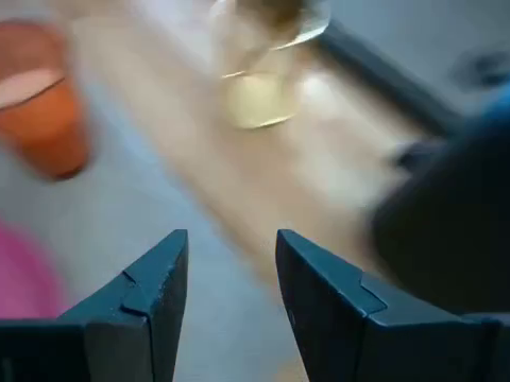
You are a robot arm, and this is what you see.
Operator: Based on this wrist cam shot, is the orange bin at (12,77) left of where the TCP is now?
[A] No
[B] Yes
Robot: B
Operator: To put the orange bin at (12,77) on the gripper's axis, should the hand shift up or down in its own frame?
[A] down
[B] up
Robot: B
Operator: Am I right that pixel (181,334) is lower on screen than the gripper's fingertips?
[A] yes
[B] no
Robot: A
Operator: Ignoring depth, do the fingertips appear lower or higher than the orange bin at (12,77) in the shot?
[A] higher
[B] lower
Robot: B
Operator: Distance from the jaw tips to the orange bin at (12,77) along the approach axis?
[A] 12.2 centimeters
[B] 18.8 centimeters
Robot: B
